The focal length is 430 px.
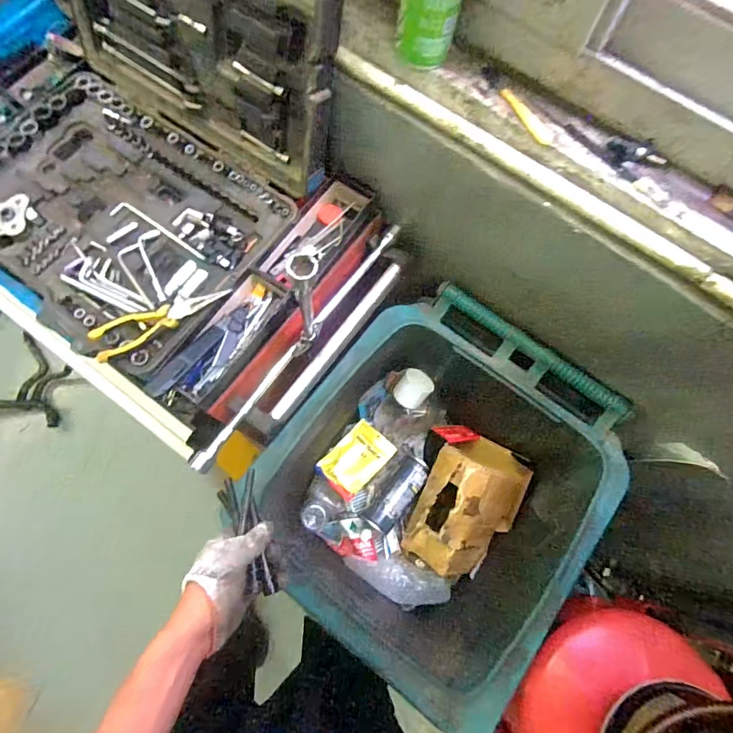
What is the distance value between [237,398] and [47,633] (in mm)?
1420

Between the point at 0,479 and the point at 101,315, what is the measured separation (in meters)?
1.321

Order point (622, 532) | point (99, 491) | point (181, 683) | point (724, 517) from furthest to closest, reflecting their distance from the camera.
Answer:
point (99, 491) → point (622, 532) → point (724, 517) → point (181, 683)

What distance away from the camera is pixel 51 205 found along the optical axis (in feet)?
2.238

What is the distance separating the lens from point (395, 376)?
2.831ft

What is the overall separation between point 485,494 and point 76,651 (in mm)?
1520

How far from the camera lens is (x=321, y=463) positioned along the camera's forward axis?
86.8cm

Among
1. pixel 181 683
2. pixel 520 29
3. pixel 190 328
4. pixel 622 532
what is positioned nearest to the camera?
pixel 181 683

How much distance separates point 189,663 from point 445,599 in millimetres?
531

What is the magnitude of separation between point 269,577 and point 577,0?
692mm

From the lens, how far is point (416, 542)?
0.786m

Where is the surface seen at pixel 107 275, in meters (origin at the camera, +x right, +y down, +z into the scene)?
(-0.387, -0.136, 0.639)

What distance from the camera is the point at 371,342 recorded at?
0.708 metres

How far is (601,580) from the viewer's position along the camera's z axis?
98.2 centimetres

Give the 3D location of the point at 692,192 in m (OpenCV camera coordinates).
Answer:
(0.354, -0.189, 0.463)

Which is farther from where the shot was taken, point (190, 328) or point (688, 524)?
point (688, 524)

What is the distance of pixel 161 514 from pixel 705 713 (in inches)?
67.24

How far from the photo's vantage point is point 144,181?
711 mm

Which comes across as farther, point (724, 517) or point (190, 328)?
point (724, 517)

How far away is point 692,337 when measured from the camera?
2.743 ft

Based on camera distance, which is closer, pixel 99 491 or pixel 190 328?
pixel 190 328

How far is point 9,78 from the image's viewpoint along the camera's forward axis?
782 millimetres

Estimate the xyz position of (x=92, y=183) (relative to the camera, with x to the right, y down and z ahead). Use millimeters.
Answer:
(-448, -298, 698)
